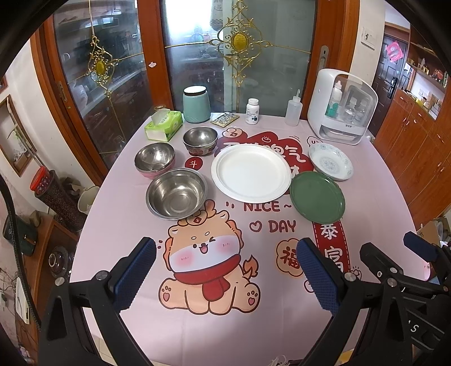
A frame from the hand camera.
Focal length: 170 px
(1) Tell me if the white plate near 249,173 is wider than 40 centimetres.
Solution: No.
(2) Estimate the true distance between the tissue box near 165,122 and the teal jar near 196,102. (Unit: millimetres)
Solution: The actual distance between the tissue box near 165,122 and the teal jar near 196,102 is close to 142 millimetres.
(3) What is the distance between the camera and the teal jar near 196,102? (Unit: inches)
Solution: The range from the camera to the teal jar near 196,102 is 23 inches.
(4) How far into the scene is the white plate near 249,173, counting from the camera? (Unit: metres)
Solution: From the viewpoint of this photo, the white plate near 249,173 is 0.49 metres away.
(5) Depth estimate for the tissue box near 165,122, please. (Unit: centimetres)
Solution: The camera is separated from the tissue box near 165,122 by 58 centimetres.
